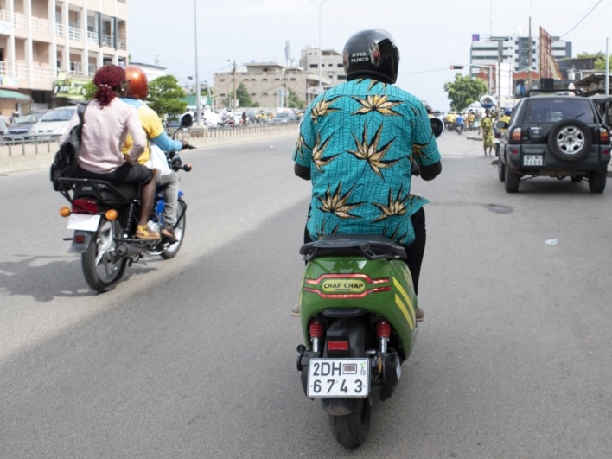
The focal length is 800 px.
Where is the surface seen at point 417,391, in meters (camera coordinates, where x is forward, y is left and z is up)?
(4.17, -0.59, -0.85)

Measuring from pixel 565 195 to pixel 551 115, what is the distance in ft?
4.71

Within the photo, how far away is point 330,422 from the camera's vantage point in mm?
3454

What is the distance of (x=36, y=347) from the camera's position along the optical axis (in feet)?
16.5

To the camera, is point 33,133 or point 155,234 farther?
point 33,133

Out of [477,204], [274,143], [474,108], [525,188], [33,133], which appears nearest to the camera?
[477,204]

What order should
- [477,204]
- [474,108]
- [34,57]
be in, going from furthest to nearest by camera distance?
[474,108]
[34,57]
[477,204]

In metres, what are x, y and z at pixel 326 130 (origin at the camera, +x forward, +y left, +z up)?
(3.68, -0.09, 0.46)

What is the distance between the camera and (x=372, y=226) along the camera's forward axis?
11.9 feet

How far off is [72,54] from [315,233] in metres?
57.9

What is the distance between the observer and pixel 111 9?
62.0m

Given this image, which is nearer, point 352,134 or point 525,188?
point 352,134

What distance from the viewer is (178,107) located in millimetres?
42201

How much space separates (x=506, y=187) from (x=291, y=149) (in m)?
20.4

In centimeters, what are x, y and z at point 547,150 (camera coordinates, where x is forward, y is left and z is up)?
(1331, -408, 133)

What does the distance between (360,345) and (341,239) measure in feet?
1.53

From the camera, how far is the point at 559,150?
12804mm

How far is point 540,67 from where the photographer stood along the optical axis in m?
51.4

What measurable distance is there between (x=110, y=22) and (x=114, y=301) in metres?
60.1

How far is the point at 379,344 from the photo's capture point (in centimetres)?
352

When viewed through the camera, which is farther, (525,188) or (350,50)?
(525,188)

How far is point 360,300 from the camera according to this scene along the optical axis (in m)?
3.34

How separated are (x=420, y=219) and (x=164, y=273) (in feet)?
12.4
